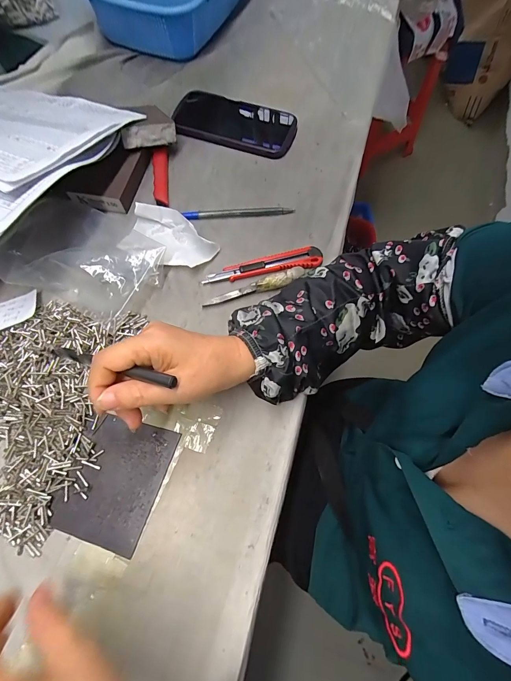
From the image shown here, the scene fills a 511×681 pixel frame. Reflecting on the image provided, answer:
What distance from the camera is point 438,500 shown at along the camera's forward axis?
0.20 m

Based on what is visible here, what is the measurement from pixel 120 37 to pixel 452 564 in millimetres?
739

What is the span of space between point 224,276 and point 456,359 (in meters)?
0.24

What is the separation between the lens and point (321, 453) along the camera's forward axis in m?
0.40

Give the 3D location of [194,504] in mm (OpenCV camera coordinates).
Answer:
(-54, 145, 279)

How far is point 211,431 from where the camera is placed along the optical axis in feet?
0.99

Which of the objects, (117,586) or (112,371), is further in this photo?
(117,586)

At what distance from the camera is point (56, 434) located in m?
0.29

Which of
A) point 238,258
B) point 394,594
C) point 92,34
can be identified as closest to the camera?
point 394,594

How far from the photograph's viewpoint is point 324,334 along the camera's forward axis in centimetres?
27.8

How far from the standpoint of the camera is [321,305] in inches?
11.13

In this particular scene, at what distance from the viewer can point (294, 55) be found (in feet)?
1.59

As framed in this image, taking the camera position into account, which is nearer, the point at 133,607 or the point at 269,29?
the point at 133,607

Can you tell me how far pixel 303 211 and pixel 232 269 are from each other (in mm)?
123

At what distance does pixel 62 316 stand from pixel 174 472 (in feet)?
0.65

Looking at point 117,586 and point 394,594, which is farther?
point 117,586

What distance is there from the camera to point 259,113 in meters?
0.45

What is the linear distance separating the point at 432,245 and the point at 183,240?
265mm

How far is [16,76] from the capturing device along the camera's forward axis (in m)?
0.46

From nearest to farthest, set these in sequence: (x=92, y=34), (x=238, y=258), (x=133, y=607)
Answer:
(x=133, y=607) < (x=238, y=258) < (x=92, y=34)

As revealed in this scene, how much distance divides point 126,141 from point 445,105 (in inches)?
67.79

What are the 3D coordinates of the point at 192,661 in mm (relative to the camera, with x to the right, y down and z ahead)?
(-48, 246, 241)

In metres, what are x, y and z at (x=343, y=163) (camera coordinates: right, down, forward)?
(0.116, -0.232, 0.414)
